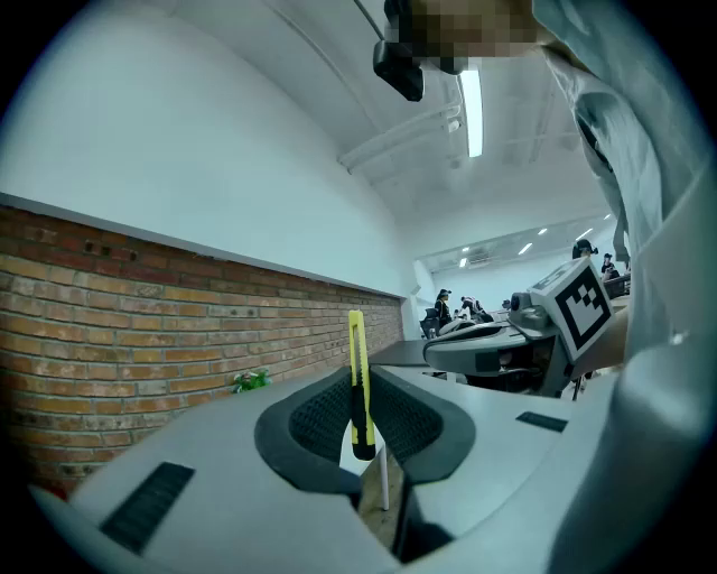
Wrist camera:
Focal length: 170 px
Q1. the point at column 390, row 265 further from lens than the point at column 261, row 283
A1. Yes

Q2. the point at column 430, row 324 further from lens than the point at column 243, row 370
A2. Yes

Q3. the point at column 493, row 288 further from lens than the point at column 258, row 279
A3. Yes

Q4. For this image, determine the depth of the point at column 378, row 193. In centimetres, please. Round it.
A4. 257 cm

Q5. How distant is the point at column 261, row 283 from the point at column 378, row 193? In centimetres, please. Round it.
A5. 244 cm

